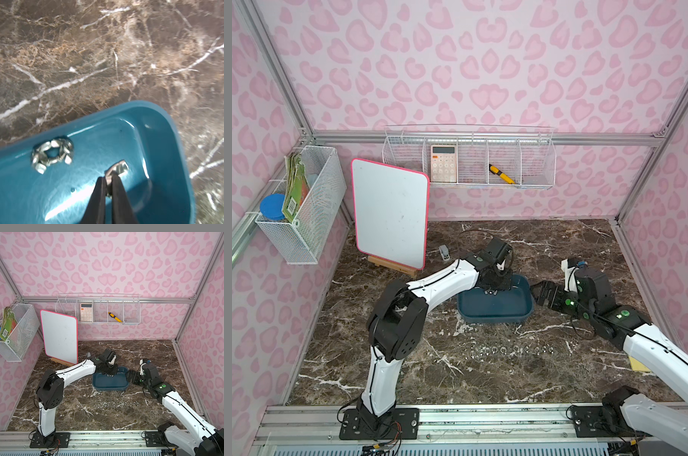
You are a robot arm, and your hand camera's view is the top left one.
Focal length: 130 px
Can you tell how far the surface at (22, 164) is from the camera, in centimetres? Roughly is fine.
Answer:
The estimated depth of the surface at (22, 164) from the camera is 14 centimetres.
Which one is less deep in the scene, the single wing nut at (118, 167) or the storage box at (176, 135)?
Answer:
Out of the single wing nut at (118, 167) and the storage box at (176, 135), closest to the camera is the single wing nut.
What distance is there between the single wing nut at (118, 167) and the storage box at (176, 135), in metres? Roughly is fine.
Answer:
The vector from the single wing nut at (118, 167) to the storage box at (176, 135) has a length of 0.07 metres.
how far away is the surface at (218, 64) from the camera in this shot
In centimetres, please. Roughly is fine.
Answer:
In this image, the depth of the surface at (218, 64) is roughly 25 centimetres.
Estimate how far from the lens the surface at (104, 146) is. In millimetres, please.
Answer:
The camera is separated from the surface at (104, 146) by 169 millimetres.
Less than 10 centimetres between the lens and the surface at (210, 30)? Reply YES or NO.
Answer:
NO
